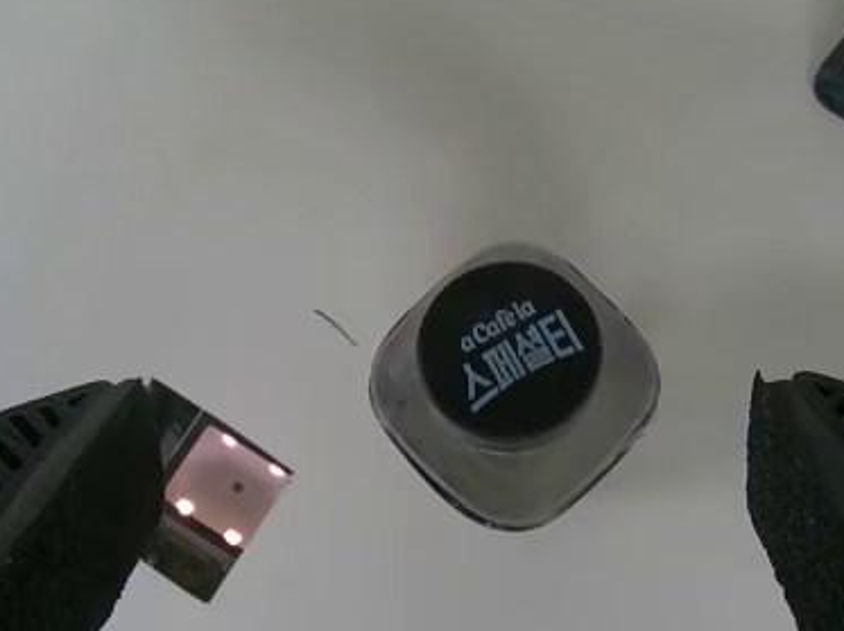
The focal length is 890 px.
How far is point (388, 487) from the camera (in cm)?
34.3
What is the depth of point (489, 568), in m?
0.34
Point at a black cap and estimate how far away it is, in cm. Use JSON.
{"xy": [507, 344], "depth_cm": 18.5}
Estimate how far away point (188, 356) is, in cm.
35.3
